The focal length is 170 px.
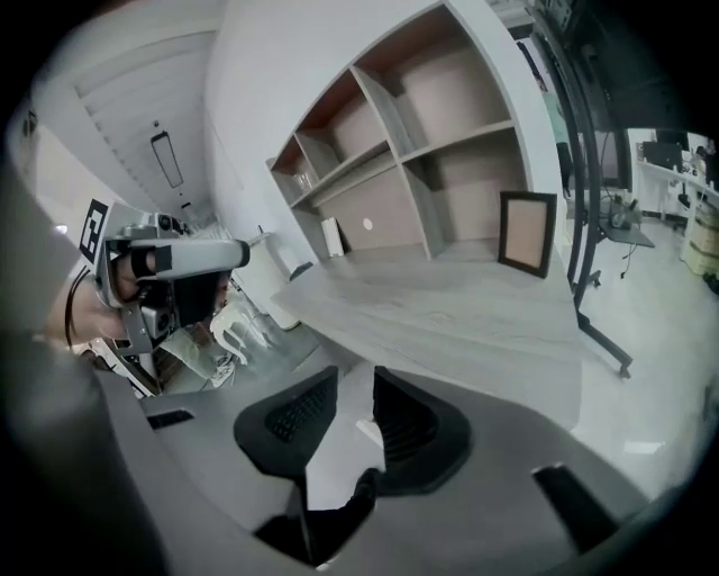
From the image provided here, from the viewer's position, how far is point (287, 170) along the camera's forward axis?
727 mm

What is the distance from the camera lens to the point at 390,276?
0.479 meters

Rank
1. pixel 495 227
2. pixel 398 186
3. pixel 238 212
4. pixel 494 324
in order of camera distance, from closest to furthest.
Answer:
pixel 494 324 → pixel 495 227 → pixel 398 186 → pixel 238 212

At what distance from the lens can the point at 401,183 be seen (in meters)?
0.505

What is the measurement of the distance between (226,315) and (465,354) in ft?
4.797

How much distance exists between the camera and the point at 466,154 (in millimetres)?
330

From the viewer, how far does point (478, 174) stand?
344 millimetres

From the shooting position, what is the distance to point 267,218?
55.98 inches

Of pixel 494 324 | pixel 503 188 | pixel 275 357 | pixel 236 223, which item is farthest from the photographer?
pixel 236 223

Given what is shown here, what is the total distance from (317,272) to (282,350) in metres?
0.758

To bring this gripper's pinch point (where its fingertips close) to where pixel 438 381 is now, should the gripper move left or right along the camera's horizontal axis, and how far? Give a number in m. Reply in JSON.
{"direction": "right", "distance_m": 0.108}

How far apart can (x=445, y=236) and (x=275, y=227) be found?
144.1cm

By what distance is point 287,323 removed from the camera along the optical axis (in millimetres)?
1323

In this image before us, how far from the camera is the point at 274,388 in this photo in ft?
2.809

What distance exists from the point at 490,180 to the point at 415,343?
0.439m

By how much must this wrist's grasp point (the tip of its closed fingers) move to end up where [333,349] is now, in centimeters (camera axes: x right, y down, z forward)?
(-17.4, 38.0, 93.8)

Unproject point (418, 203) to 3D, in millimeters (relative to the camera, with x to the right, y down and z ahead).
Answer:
(148, -204, 402)

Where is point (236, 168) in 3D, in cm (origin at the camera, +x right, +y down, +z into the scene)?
(-121.1, -110.9, 124.0)

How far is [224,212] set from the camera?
8.795 ft

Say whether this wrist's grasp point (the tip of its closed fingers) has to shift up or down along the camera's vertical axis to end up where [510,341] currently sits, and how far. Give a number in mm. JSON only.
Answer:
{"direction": "down", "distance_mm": 30}

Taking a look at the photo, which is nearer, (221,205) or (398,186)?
(398,186)

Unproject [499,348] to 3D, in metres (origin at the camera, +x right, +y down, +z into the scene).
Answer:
(0.189, 0.090, 0.186)

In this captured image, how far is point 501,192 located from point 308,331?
1304mm

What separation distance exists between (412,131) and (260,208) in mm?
1551

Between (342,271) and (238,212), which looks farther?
(238,212)

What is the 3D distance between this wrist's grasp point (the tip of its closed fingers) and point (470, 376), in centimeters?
17.4
